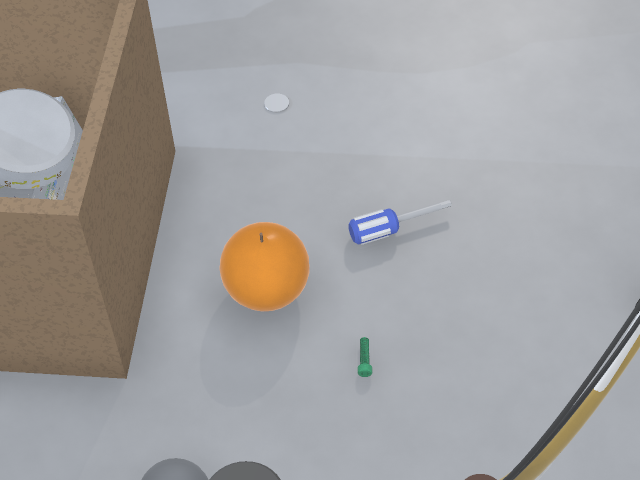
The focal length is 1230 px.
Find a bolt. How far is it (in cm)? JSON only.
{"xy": [364, 358], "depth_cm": 103.7}
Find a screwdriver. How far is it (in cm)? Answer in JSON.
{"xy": [384, 222], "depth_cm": 110.9}
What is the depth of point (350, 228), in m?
1.11
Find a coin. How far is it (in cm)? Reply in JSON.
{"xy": [276, 103], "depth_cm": 123.4}
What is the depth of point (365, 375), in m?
1.03
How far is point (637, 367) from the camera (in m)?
1.03
